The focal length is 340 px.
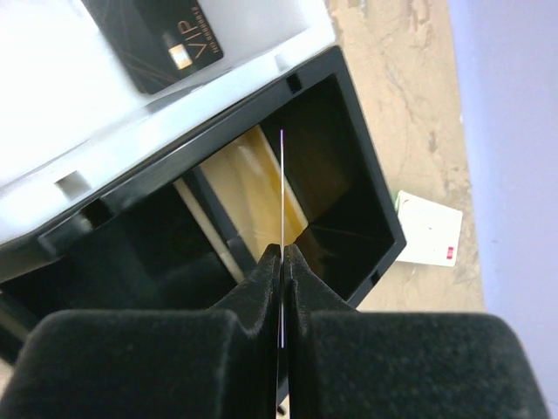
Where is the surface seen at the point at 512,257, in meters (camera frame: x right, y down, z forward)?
(0.303, 0.058, 0.451)

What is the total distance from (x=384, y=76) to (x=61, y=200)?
0.912 feet

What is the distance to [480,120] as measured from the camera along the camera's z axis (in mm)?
404

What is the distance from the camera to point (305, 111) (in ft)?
0.609

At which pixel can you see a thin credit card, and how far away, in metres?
[281,187], 0.231 metres

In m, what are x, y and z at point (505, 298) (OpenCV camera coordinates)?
(0.315, 0.121, 0.484)

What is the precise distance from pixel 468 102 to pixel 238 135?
0.370m

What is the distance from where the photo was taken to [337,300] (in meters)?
0.086

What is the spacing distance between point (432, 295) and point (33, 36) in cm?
40.4

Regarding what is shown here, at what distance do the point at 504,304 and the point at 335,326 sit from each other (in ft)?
1.854

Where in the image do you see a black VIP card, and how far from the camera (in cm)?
(170,39), 17.7 cm

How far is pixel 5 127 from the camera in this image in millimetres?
143

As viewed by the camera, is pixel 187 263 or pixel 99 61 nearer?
pixel 99 61

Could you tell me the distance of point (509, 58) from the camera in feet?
1.179

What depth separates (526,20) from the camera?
336 millimetres

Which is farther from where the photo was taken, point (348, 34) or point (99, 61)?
point (348, 34)

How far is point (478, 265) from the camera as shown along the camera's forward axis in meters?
0.458

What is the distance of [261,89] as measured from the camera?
130mm

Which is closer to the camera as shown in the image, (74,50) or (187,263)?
(74,50)
